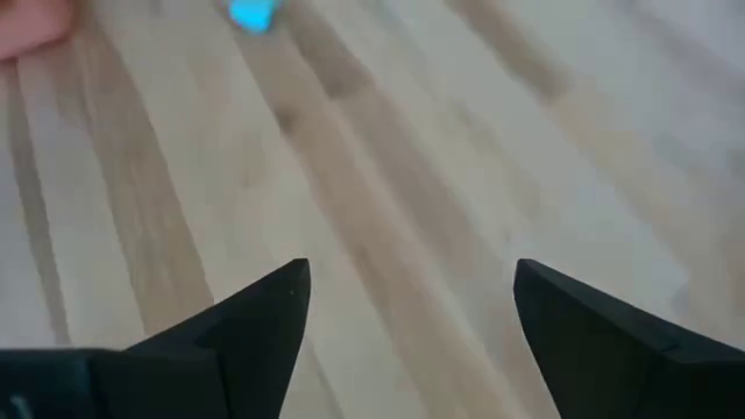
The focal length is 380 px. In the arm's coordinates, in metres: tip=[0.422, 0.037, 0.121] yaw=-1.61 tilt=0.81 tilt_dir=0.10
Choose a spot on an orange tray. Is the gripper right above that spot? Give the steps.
Orange tray: pixel (35, 19)
Spot straight below the gripper: (425, 334)
Error right in the image ≈ -0.316 m
Error up in the image ≈ 0.253 m
Image right, in the arm's axes = (cos(yaw), sin(yaw)) = (cos(-1.61), sin(-1.61)) = (-0.039, -0.999)
Image up, in the arm's axes = (-sin(yaw), cos(yaw)) = (0.999, -0.039)
Move = error right × image right + error up × image up = -0.316 × (-0.039, -0.999) + 0.253 × (0.999, -0.039) = (0.265, 0.306) m
Target = tip + move = (0.422, 0.037) + (0.265, 0.306) = (0.687, 0.343) m
Length of the move = √(0.265² + 0.306²) = 0.405 m
Lined up (within 0.02 m)? 0.405 ≥ 0.02, so no
